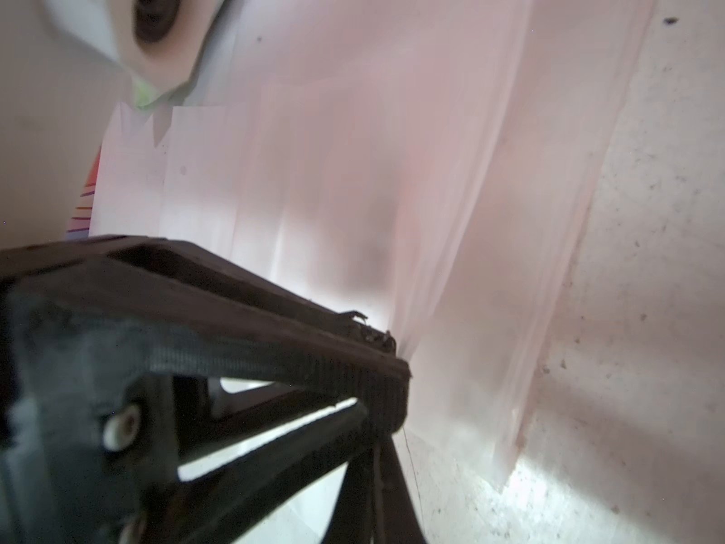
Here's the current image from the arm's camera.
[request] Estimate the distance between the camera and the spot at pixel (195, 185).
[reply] Roughly 0.295 meters from the viewpoint.
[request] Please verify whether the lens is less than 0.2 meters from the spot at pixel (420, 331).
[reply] Yes
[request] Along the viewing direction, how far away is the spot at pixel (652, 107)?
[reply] Estimated at 0.097 meters.
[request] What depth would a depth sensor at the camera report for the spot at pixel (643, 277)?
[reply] 0.097 meters or so.
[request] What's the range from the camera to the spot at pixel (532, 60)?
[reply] About 0.119 meters from the camera.
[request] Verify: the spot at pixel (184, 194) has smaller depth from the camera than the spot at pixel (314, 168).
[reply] No
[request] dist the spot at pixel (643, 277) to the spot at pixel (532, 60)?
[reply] They're about 0.088 meters apart.
